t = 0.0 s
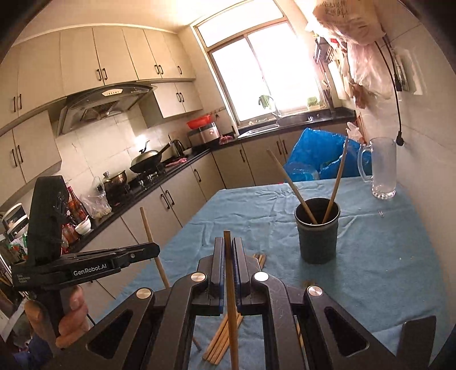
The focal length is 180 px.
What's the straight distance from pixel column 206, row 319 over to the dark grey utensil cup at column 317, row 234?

0.237 m

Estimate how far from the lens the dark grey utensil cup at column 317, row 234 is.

0.243 m

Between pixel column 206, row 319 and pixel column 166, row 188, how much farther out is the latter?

1.013 m

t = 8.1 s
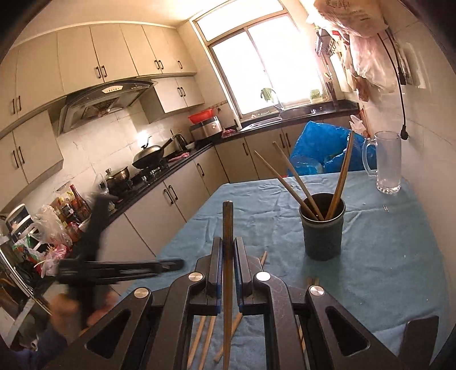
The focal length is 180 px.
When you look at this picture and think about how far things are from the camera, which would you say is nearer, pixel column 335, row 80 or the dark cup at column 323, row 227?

The dark cup at column 323, row 227

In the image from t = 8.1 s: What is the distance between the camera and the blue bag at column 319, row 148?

0.707 m

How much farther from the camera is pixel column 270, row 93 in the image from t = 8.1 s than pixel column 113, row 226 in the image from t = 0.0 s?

0.636 m

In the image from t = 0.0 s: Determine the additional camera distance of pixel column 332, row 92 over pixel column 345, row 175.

0.731 m

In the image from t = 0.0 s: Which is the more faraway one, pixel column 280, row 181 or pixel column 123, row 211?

Pixel column 280, row 181

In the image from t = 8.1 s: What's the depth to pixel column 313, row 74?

1.364 m

